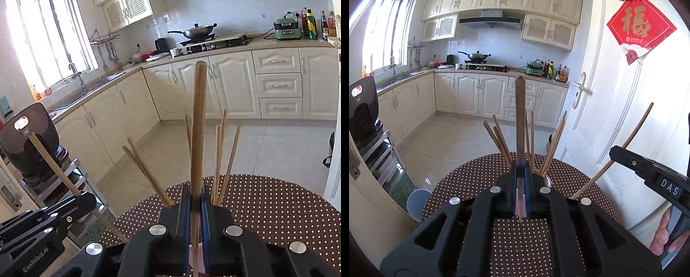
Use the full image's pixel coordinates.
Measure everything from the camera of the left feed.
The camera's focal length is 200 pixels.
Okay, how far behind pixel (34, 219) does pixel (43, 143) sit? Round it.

57 cm.

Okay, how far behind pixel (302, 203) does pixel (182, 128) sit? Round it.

181 cm.

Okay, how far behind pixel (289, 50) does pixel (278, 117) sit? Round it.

37 cm.

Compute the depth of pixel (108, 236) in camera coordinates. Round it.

40 cm.

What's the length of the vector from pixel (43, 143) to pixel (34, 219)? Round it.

69 cm.

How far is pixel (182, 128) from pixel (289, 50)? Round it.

129 cm.

